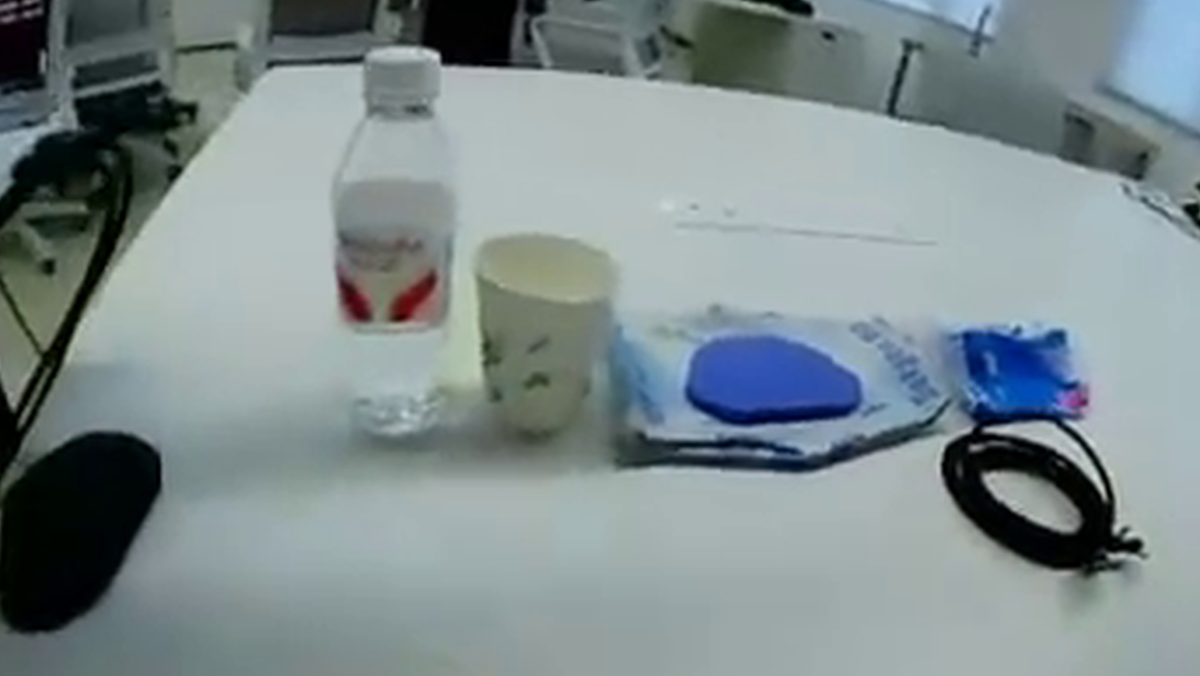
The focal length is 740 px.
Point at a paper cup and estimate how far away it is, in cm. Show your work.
Pixel: (544, 285)
Edge pixels: (545, 236), (545, 432)
Size in the image = 432 - 236 = 196 px
True size ~ 9.5 cm
Distance = focal length * true size / size in the image = 740 * 9.5 / 196 = 35.9 cm
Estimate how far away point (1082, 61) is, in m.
2.611
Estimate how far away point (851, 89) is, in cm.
346.0
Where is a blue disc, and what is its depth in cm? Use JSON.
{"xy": [746, 380], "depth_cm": 41.2}
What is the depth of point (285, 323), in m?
0.389
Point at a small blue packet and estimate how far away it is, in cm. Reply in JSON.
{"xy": [1019, 369], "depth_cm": 49.9}
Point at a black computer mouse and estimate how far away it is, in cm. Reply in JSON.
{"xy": [78, 502], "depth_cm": 22.2}
